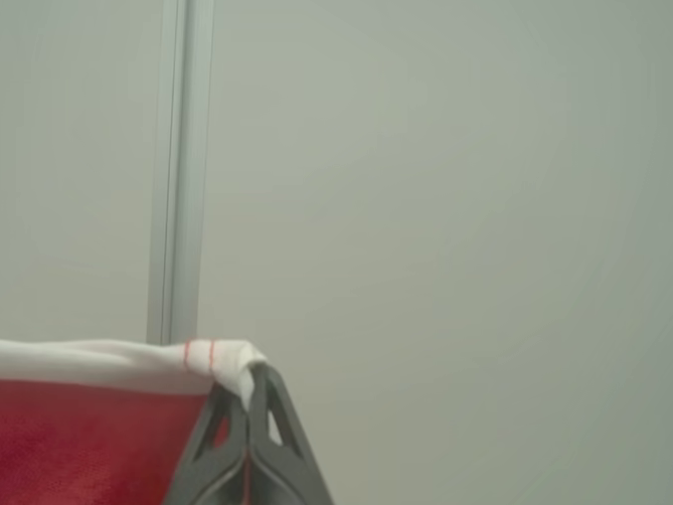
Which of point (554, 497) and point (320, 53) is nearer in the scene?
point (554, 497)

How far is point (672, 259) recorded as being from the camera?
0.54m

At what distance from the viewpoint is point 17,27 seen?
611mm

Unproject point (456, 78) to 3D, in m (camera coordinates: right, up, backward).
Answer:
(0.116, 0.172, -0.567)

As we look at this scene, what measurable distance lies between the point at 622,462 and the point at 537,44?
0.42 metres

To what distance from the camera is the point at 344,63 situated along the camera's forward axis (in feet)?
1.90

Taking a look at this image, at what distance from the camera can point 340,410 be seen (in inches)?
21.06

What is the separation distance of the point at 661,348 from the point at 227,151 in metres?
0.49

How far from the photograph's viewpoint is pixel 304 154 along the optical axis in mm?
570

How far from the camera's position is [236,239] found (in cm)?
56.4

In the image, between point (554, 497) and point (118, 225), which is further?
point (118, 225)

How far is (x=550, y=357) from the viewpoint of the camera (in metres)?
0.54

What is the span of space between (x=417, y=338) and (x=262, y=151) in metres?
0.27

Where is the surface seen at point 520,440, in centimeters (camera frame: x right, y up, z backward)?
(18.9, -19.5, -53.2)

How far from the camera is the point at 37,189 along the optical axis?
58.4 cm

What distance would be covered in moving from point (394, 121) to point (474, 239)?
0.15 m

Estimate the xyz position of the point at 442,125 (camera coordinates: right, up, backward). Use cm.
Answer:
(10.3, 12.7, -56.4)

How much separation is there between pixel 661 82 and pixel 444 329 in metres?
0.30

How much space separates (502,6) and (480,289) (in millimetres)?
282

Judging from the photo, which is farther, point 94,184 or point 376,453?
point 94,184

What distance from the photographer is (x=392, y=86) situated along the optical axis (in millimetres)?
572
